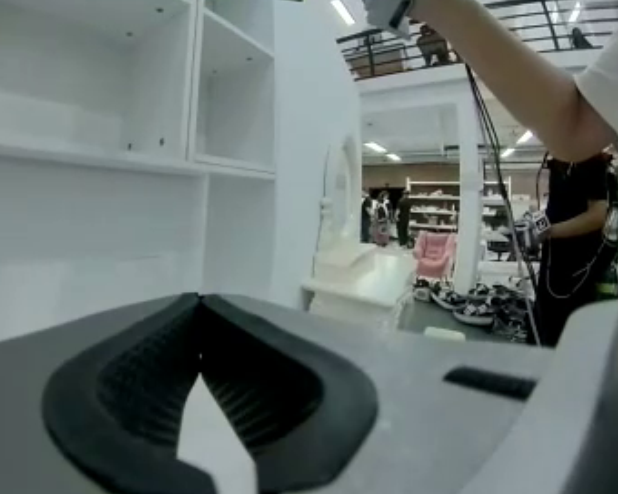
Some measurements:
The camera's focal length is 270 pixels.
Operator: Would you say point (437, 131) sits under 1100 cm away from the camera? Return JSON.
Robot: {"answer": true}
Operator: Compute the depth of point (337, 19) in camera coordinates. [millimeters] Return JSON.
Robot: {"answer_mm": 4668}
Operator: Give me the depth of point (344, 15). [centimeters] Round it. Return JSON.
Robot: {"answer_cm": 455}
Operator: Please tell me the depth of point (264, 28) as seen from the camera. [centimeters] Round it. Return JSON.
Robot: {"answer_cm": 59}
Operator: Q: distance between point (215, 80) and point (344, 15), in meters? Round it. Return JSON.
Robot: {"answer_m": 5.76}
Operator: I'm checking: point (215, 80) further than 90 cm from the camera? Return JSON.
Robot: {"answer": false}
